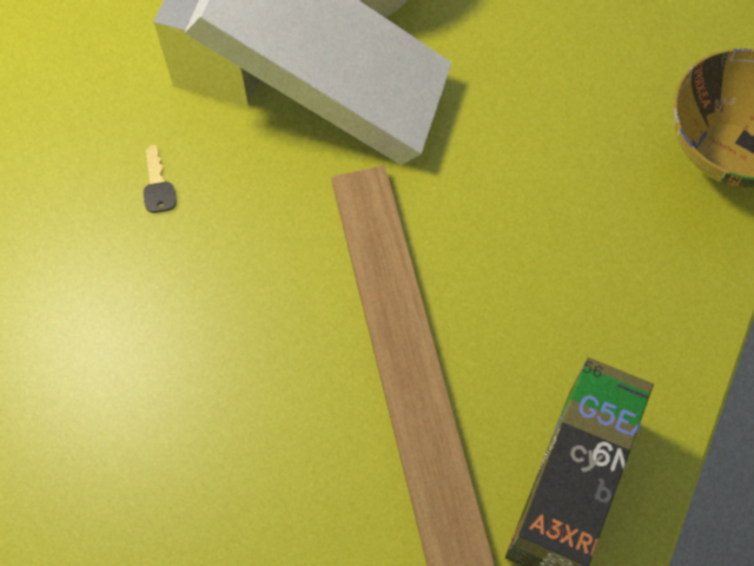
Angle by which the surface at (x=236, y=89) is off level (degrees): 90
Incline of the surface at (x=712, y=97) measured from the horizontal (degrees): 55
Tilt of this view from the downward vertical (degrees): 24
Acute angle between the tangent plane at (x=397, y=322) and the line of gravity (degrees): 90
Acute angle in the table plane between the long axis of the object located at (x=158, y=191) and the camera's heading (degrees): 11
